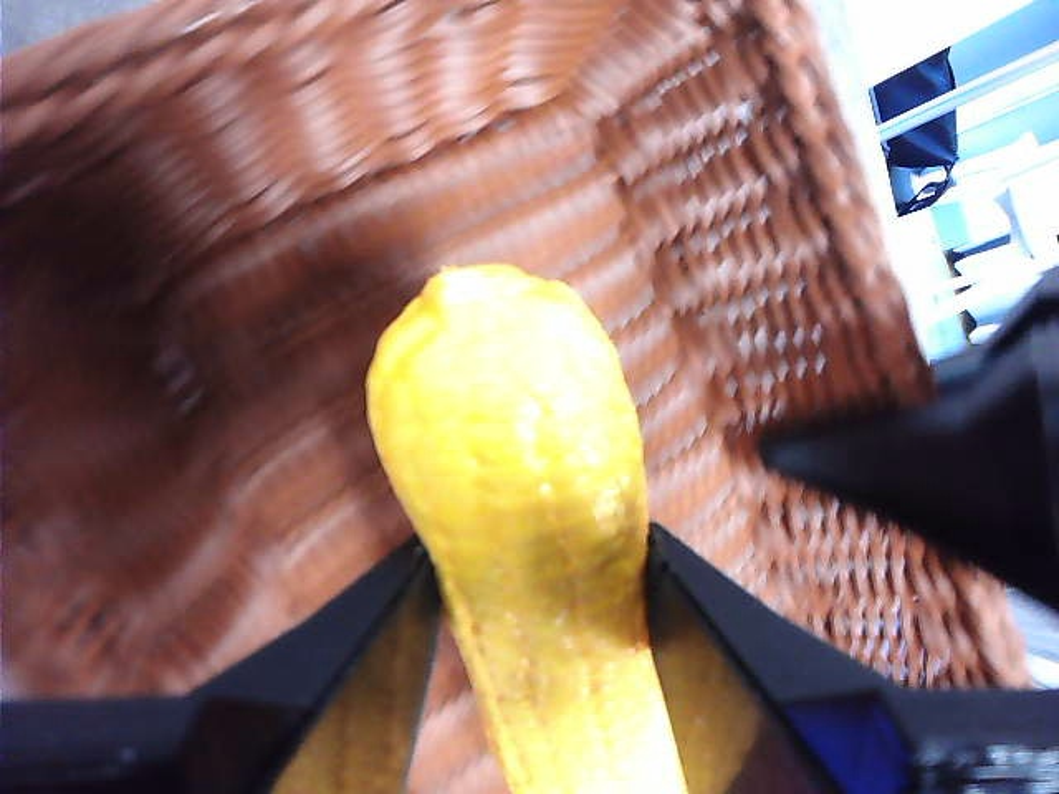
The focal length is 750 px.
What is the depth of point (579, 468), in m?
0.14
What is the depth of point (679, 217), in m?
0.21
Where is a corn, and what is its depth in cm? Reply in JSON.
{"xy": [522, 498], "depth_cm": 14.0}
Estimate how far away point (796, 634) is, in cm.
12.1
